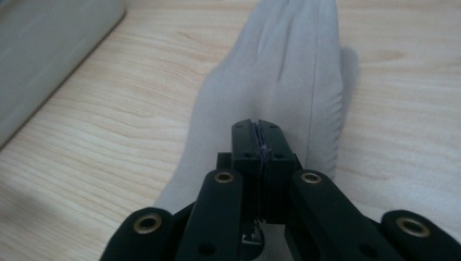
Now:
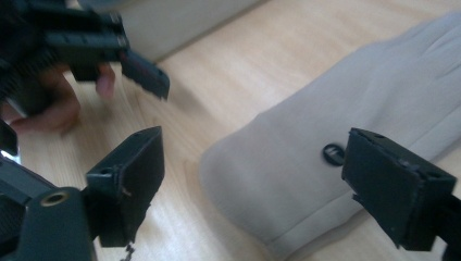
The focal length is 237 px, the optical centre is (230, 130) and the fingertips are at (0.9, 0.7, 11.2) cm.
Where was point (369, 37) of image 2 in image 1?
[216, 47]
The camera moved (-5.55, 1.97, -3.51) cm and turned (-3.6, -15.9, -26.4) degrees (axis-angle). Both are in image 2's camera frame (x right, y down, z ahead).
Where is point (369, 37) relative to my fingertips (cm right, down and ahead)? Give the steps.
Match in image 1: (216, 47)
Lens distortion: small
Corrected for the turn = (216, 47) rotated by (3.6, 15.9, 26.4) degrees = (326, 44)
Disparity in x = 326 - 369 = -43 px
Pixels from centre = 326 - 230 = 96 px
Depth = (focal length * move right - pixels from centre * move ahead) / disparity = (237 * (-5.55) - 96 * (-3.51)) / (-43) = (-1315.35 - (-336.96)) / (-43) = -978.39 / (-43) = 22.8 cm
Right of the camera: about 13.5 cm
Down from the camera: about -9.1 cm
Offset = (right, down, depth) - fingertips = (13.5, -9.1, 22.8) - (0.9, 0.7, 11.2) = (12.6, -9.8, 11.6) cm
Would the fingertips close on that exact spot? no
